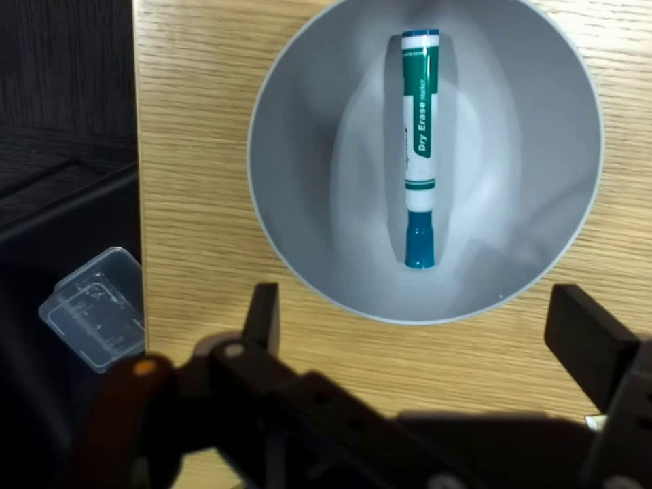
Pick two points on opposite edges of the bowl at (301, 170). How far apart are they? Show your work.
Actual size ≈ 17.1 cm
Edge pixels: (247, 162), (602, 162)
Size in the image = 602 − 247 = 355 px
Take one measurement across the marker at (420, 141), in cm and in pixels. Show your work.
Actual size ≈ 13.1 cm
Edge pixels: (420, 30), (420, 268)
Size in the image = 268 − 30 = 238 px
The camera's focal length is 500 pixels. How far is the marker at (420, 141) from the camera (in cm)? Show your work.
Depth = focal length × actual size / size in the image = 500 × 13.1 / 238 = 27.5 cm
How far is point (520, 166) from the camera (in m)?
0.287
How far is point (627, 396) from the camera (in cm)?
9.2
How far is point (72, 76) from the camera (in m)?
1.028
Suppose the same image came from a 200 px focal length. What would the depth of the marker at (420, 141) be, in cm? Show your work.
Depth = focal length × actual size / size in the image = 200 × 13.1 / 238 = 11.0 cm
